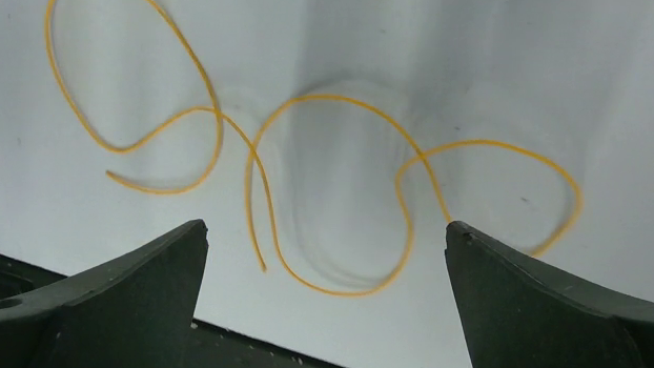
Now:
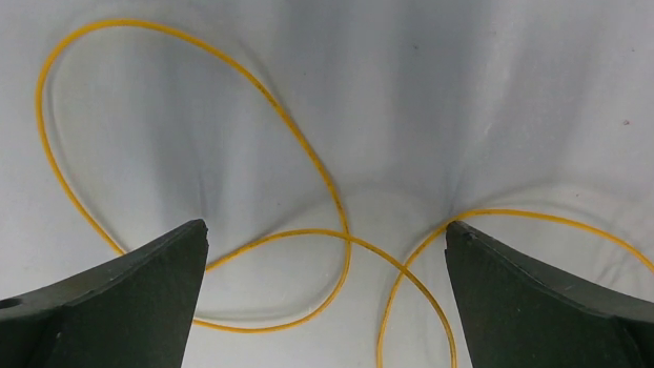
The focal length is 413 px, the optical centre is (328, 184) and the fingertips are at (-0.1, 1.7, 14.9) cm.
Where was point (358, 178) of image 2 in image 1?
[223, 76]
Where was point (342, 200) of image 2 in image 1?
[214, 91]
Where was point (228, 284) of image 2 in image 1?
[151, 156]
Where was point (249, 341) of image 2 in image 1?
[165, 202]
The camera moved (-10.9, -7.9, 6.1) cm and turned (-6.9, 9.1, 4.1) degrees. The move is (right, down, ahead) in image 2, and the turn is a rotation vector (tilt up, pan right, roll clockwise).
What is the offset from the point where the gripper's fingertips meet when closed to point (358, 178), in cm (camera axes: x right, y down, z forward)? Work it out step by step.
Same point in image 1: (223, 76)
Lens distortion: small
Corrected for the turn = (223, 76) rotated by (6.9, -9.1, -4.1) degrees = (133, 24)
Shift in x = 133 - 358 = -225 px
Pixels from centre = 133 - 328 = -195 px
Depth = (focal length · move right - pixels from centre · move ahead) / shift = (413 · (-10.9) - (-195) · 6.1) / (-225) = (-4501.7 - (-1189.5)) / (-225) = -3312.2 / (-225) = 14.7 cm
Right of the camera = (x - centre x) · depth / focal length = (358 - 328) · 14.7 / 413 = 1.1 cm
Down from the camera = (y - centre y) · depth / focal length = (178 - 184) · 14.7 / 413 = -0.2 cm
Offset = (right, down, depth) - fingertips = (1.1, -0.2, 14.7) - (-0.1, 1.7, 14.9) = (1.2, -1.9, -0.2) cm
Between the fingers? maybe
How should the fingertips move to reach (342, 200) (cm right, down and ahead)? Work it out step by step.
Same point in image 1: (214, 91)
Lens distortion: small
Corrected for the turn = (214, 91) rotated by (6.9, -9.1, -4.1) degrees = (125, 41)
Shift in x = 125 - 342 = -217 px
Pixels from centre = 125 - 328 = -203 px
Depth = (focal length · move right - pixels from centre · move ahead) / shift = (413 · (-10.9) - (-203) · 6.1) / (-217) = (-4501.7 - (-1238.3)) / (-217) = -3263.4 / (-217) = 15.0 cm
Right of the camera = (x - centre x) · depth / focal length = (342 - 328) · 15.0 / 413 = 0.5 cm
Down from the camera = (y - centre y) · depth / focal length = (200 - 184) · 15.0 / 413 = 0.6 cm
Offset = (right, down, depth) - fingertips = (0.5, 0.6, 15.0) - (-0.1, 1.7, 14.9) = (0.6, -1.1, 0.1) cm
Between the fingers? maybe
